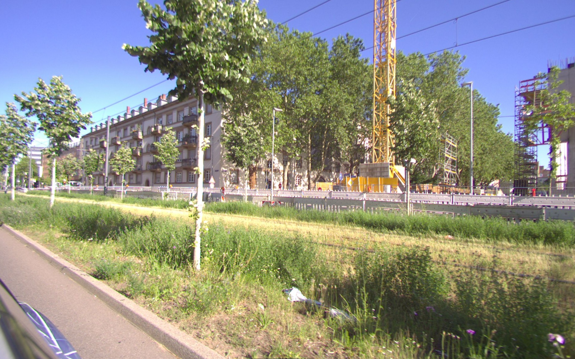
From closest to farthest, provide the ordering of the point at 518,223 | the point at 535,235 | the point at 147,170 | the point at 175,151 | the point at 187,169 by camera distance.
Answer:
the point at 535,235
the point at 518,223
the point at 175,151
the point at 187,169
the point at 147,170

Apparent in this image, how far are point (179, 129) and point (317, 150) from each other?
24.1 m

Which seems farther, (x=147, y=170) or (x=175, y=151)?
(x=147, y=170)

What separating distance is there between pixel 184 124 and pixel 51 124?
3319 cm

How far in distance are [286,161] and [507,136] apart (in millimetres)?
51116

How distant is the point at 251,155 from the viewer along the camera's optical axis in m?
18.7

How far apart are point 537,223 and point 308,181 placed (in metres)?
35.5

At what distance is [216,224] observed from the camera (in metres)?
12.2

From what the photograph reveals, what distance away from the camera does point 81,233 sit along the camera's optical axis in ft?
28.3

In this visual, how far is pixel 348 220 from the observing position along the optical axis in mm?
12357

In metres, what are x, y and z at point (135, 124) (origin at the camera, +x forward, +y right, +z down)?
(58.79, -29.06, -10.33)

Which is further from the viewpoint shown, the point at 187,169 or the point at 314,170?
the point at 314,170

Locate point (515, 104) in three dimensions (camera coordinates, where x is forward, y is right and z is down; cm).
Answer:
(3157, 2461, -757)

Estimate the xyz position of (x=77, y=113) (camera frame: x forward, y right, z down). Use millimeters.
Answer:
(11446, -7863, -2414)

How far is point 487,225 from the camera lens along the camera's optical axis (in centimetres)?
918

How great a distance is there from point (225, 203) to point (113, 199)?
1866 cm

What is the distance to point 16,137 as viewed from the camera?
59.4 ft

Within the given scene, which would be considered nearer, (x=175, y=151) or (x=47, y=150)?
(x=47, y=150)

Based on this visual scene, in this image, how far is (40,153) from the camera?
11702mm

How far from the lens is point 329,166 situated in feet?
196

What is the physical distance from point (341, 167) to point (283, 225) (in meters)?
51.9

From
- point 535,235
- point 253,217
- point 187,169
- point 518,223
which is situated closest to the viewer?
point 535,235

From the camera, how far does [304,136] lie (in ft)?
131
